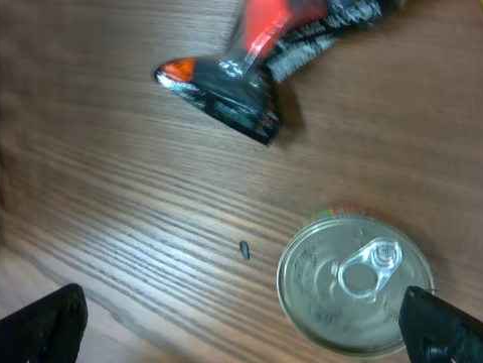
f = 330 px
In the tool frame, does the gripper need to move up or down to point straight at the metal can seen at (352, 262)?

Down

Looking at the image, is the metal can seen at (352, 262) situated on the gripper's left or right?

Right

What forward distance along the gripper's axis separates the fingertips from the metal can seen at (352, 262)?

6.2 cm

